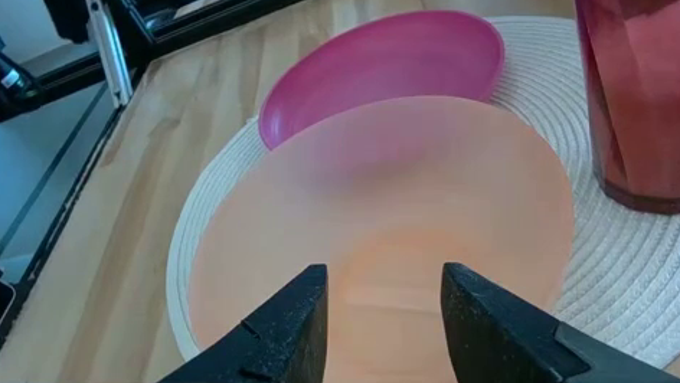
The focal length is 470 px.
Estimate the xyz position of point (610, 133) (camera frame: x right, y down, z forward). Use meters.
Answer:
(0.126, -0.027, 0.217)

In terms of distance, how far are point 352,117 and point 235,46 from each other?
1.265 ft

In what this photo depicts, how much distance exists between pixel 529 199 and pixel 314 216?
119 millimetres

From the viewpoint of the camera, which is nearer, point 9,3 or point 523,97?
point 523,97

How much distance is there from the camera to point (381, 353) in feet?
0.753

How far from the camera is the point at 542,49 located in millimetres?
362

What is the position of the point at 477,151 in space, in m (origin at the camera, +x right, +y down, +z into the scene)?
(0.070, -0.020, 0.239)

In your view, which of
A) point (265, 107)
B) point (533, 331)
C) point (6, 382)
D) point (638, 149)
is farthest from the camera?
point (265, 107)

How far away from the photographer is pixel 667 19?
0.163 m

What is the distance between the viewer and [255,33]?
606 millimetres

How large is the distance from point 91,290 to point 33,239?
0.140m

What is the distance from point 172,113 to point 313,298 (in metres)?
0.491

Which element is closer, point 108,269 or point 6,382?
point 6,382

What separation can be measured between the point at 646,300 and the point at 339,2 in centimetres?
49.0

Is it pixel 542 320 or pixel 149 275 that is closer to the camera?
pixel 542 320

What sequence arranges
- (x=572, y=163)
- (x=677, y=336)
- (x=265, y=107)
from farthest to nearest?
1. (x=265, y=107)
2. (x=572, y=163)
3. (x=677, y=336)

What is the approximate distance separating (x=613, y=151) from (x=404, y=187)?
0.355 feet

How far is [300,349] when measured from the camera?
6.8 centimetres

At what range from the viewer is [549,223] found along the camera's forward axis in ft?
0.612

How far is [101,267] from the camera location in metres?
0.371

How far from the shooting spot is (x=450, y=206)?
264 mm

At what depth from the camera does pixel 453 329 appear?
0.096 metres

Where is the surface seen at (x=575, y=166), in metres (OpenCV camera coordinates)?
(0.138, -0.015, 0.272)
